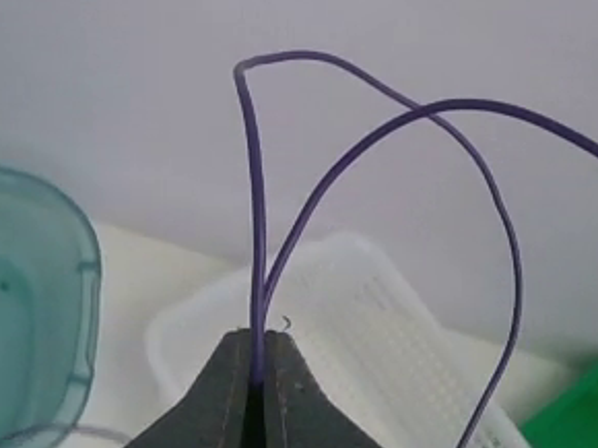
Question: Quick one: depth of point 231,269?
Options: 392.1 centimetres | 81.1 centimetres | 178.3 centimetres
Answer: 81.1 centimetres

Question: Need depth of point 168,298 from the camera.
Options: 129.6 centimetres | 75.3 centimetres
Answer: 75.3 centimetres

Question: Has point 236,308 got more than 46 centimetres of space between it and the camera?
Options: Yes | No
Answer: Yes

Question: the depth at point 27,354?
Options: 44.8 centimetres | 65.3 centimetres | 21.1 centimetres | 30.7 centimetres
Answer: 65.3 centimetres

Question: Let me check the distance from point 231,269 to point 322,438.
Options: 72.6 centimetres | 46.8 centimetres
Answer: 72.6 centimetres

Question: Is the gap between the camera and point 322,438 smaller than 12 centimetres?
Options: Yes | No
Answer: Yes

